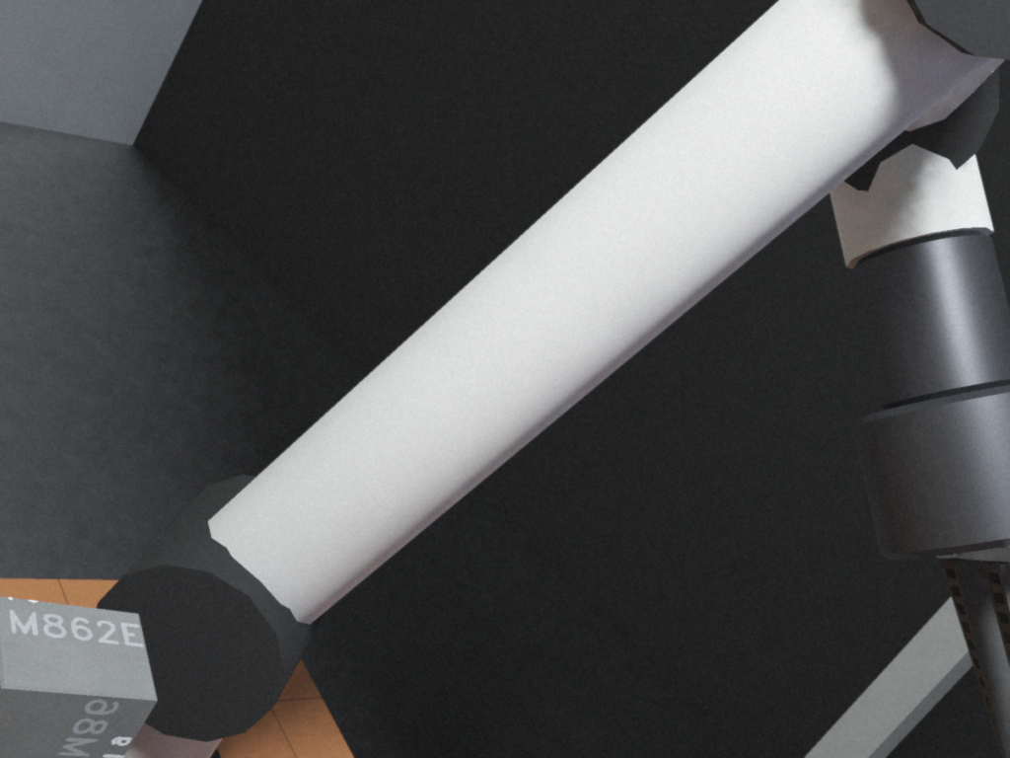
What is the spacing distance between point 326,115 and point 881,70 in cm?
312.0

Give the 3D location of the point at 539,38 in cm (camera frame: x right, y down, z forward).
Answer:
(8.7, -86.9, 295.6)

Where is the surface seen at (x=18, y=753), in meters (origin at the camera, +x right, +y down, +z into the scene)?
(-0.143, 0.110, 0.339)

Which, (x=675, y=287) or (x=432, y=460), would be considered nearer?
(x=675, y=287)

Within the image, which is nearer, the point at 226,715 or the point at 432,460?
the point at 432,460

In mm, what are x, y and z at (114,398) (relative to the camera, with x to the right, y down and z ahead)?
(-841, 41, 2494)

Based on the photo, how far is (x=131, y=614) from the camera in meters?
0.372

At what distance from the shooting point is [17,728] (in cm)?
33.3

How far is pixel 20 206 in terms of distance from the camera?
9.769ft

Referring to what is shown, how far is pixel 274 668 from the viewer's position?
0.425 metres

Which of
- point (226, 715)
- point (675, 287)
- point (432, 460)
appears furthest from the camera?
point (226, 715)

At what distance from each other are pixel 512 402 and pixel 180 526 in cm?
15.2

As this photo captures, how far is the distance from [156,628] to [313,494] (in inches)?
3.09

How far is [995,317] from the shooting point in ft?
1.458

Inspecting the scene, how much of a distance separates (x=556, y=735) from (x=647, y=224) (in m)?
2.145

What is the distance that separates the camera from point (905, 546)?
44.0cm

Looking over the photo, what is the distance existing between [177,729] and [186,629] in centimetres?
4.5

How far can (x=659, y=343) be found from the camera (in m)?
2.807

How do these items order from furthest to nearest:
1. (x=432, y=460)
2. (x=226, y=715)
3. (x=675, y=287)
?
(x=226, y=715) > (x=432, y=460) > (x=675, y=287)

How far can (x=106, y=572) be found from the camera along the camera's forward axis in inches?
79.90

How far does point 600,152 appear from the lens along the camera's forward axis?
9.433ft

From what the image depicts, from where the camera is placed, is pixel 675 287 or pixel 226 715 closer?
pixel 675 287
